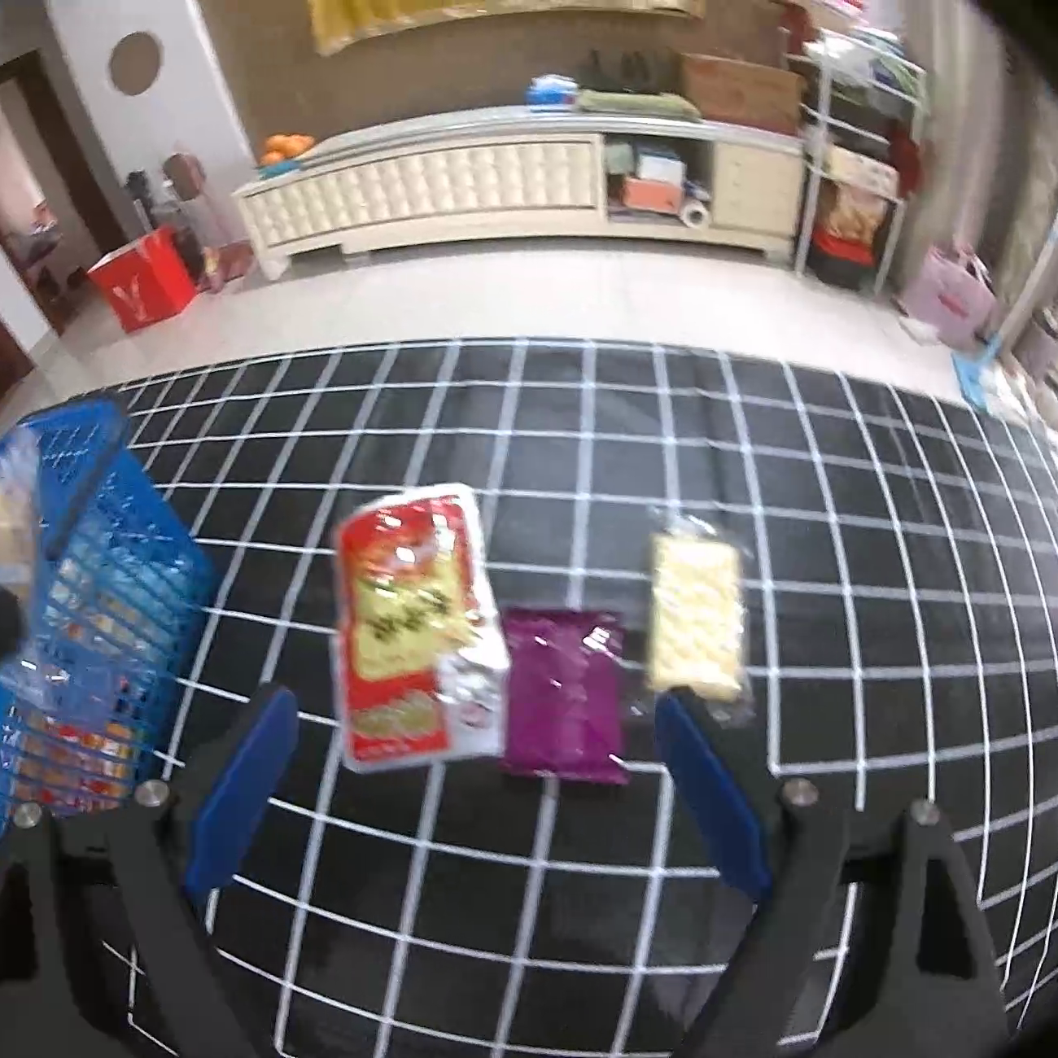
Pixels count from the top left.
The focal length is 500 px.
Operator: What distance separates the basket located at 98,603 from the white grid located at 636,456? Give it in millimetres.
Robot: 299
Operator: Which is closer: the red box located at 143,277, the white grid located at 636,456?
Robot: white grid
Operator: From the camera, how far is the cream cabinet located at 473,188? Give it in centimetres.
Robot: 115.2
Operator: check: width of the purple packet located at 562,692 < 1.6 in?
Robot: no
